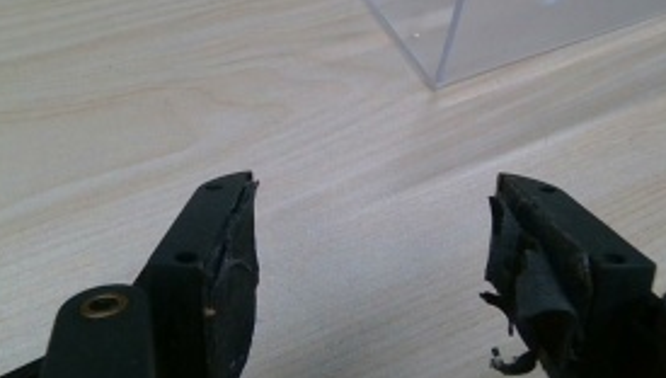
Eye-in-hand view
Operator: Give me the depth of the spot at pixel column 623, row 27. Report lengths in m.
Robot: 0.208 meters
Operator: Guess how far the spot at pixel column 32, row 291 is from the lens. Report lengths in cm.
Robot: 14.3 centimeters
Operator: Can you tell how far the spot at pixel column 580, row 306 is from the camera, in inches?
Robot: 2.9 inches
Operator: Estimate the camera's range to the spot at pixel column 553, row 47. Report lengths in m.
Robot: 0.198 meters
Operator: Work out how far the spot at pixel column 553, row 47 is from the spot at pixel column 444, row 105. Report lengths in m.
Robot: 0.053 meters
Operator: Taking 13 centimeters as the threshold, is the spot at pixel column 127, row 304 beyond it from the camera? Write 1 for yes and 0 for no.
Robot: 0
